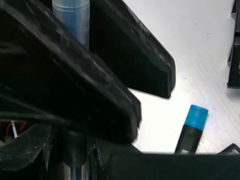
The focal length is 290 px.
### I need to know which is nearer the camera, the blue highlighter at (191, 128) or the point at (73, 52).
Of the blue highlighter at (191, 128) and the point at (73, 52), the camera is closer to the point at (73, 52).

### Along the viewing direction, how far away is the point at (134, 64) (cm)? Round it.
The camera is separated from the point at (134, 64) by 9 centimeters.

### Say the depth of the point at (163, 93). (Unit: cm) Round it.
The distance from the camera to the point at (163, 93) is 9 centimeters.

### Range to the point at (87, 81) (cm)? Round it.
From the viewpoint of this photo, the point at (87, 81) is 7 centimeters away.

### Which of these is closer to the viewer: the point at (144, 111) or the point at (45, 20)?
Measured from the camera, the closer of the point at (144, 111) and the point at (45, 20) is the point at (45, 20).

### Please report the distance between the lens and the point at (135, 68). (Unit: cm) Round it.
Measured from the camera, the point at (135, 68) is 9 centimeters away.

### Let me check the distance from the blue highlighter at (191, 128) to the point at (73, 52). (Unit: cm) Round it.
The point at (73, 52) lies at a distance from the blue highlighter at (191, 128) of about 37 centimeters.

